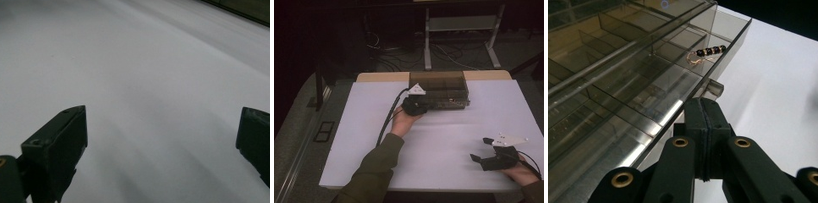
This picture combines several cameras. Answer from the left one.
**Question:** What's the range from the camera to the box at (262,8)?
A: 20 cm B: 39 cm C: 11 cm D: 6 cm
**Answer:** A

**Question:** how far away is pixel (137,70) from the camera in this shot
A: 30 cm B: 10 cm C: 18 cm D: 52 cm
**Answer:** C

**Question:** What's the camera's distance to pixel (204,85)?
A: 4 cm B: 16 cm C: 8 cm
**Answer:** B

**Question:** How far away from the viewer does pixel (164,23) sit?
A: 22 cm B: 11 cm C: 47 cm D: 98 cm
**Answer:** A

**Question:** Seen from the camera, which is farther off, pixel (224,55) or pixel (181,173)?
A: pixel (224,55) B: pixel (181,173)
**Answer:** A

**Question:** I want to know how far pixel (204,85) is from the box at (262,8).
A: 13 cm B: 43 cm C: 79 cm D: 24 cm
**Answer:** A

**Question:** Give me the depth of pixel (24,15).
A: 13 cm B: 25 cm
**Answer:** B

